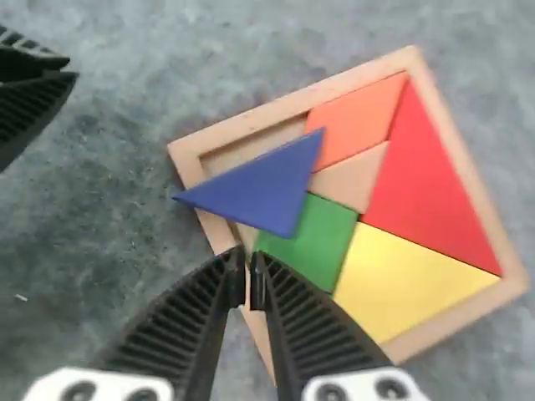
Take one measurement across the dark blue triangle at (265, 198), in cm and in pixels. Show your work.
Actual span ≈ 3.4 cm
Opposite edges: (248, 161), (283, 237)
Apparent span = √((283 − 248)² + (237 − 161)²) = 84 px
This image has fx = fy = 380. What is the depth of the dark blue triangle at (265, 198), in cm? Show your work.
Distance = focal length × actual span / apparent span = 380 × 3.4 / 84 = 15.4 cm
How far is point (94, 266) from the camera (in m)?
0.156
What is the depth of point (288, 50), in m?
0.175
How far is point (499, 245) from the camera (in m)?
0.171
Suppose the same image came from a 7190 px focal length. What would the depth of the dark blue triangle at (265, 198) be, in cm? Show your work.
Distance = focal length × actual span / apparent span = 7190 × 3.4 / 84 = 291.0 cm
